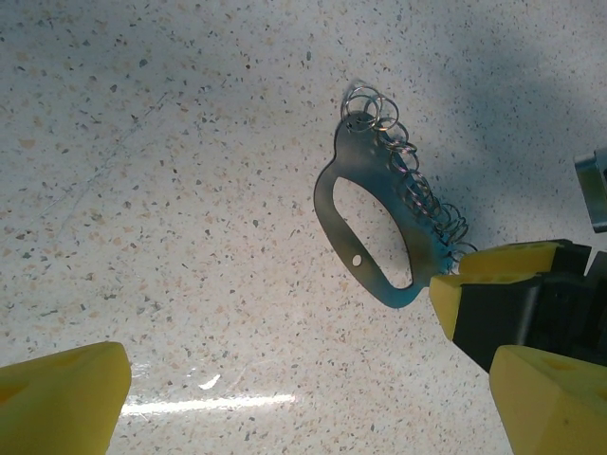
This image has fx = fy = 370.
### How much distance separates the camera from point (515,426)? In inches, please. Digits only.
3.3

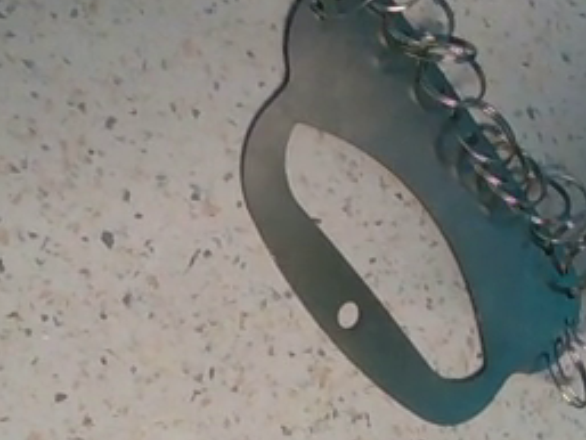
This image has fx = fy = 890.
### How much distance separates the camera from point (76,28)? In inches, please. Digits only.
8.3

